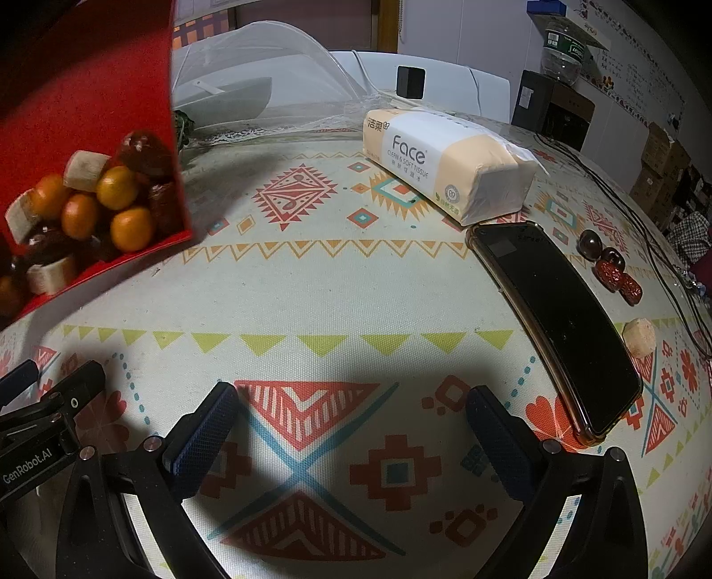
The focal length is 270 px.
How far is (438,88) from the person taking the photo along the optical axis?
0.575 metres

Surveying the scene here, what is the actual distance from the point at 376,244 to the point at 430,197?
6.5 cm

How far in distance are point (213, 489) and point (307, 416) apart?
5.5cm

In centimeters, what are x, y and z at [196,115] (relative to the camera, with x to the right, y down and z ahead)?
(-20.3, -25.2, 24.8)

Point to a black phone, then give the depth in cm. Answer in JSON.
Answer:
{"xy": [556, 325], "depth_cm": 12.1}

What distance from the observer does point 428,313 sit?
0.461ft

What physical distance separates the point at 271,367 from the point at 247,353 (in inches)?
0.60

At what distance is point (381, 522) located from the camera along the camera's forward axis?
8.2 centimetres

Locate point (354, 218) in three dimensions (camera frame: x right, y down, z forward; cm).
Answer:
(0.2, -6.4, 18.9)

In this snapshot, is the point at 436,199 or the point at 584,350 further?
the point at 436,199

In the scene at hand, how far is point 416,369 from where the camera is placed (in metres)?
0.122

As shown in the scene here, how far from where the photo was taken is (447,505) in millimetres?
84

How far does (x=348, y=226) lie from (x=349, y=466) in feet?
0.483

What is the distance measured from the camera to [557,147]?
0.395 meters

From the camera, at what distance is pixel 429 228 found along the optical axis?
0.183m

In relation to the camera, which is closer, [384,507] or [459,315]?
[384,507]

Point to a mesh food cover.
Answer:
[249, 85]

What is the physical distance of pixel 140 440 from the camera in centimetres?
9.4

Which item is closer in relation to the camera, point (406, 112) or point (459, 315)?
point (459, 315)
